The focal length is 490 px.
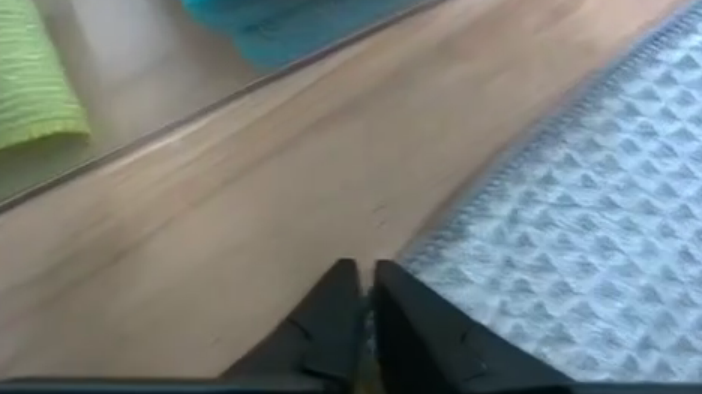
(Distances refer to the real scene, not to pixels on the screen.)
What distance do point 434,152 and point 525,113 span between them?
0.082 feet

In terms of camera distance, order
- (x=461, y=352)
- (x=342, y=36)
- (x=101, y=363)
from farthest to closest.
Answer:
1. (x=342, y=36)
2. (x=101, y=363)
3. (x=461, y=352)

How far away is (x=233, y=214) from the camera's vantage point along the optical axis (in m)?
0.11

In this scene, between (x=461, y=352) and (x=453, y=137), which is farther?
(x=453, y=137)

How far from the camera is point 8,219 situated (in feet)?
0.34

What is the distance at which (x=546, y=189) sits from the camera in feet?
0.37

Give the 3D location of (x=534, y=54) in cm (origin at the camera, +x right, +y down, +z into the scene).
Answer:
(4.6, -3.6, 12.3)

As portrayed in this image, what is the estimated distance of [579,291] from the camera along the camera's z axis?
0.353 feet

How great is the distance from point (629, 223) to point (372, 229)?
5.8 cm

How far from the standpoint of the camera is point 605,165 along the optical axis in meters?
0.12

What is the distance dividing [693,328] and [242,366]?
99 mm

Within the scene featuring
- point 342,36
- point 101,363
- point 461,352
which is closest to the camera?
point 461,352

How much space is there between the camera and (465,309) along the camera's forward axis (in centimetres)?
10.5

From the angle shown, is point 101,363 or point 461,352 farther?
point 101,363

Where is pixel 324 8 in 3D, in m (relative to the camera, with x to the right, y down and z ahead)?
(-0.007, -0.048, 0.122)

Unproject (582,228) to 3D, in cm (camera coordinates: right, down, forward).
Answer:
(5.2, 0.7, 11.1)

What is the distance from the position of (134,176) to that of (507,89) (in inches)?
3.60

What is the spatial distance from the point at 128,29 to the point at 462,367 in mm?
110

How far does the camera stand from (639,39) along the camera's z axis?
0.13 meters

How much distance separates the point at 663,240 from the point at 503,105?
4.7 cm

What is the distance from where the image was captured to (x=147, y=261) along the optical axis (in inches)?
4.13

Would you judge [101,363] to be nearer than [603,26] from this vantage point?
Yes

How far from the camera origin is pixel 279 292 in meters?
0.10
